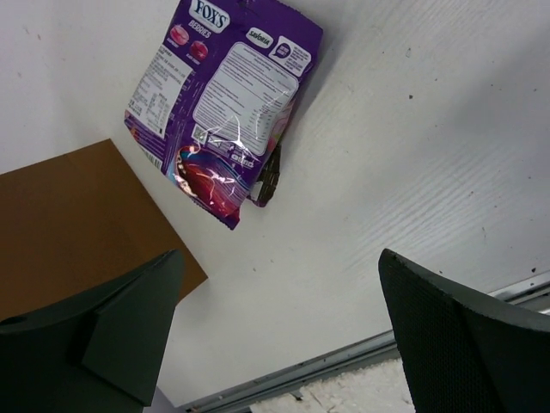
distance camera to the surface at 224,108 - 0.228 meters
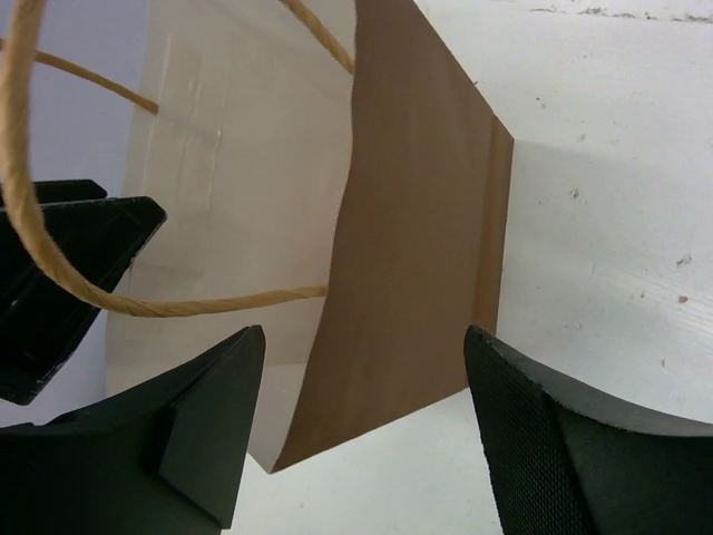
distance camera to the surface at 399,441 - 0.412 meters
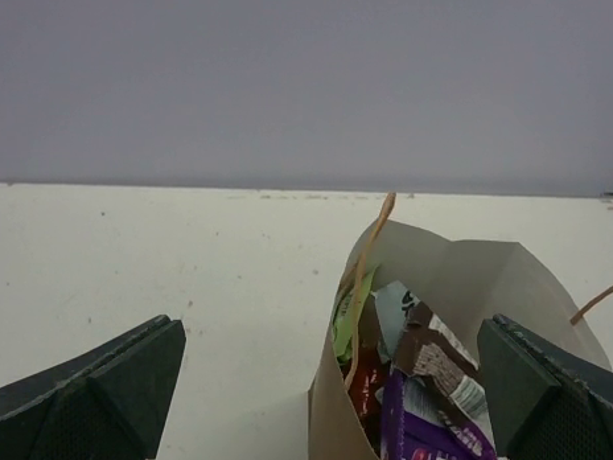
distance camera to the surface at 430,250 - 0.367 meters
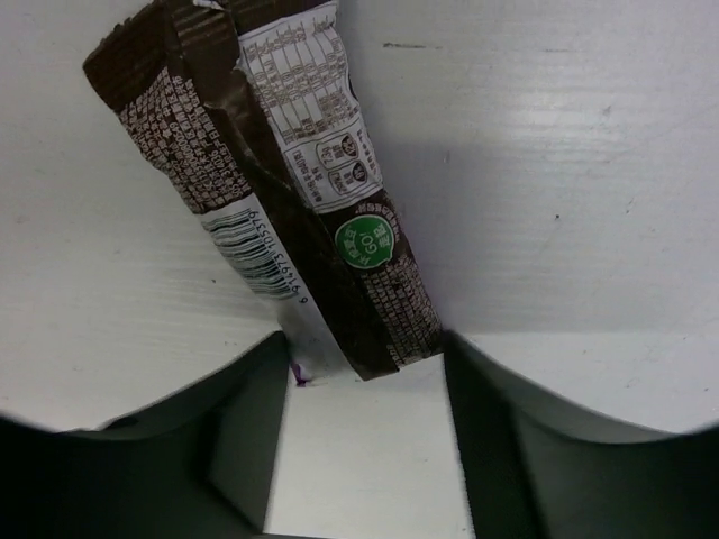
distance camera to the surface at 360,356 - 0.141 meters
